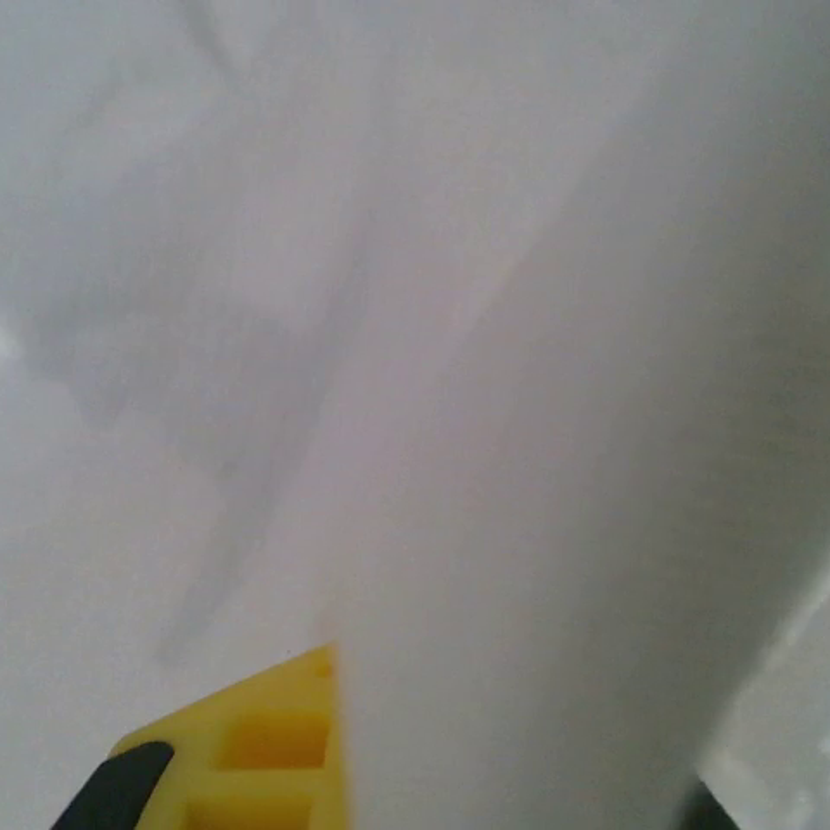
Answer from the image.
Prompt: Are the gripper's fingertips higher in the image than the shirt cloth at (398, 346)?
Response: No.

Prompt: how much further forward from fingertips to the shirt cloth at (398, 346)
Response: Still 74 mm.

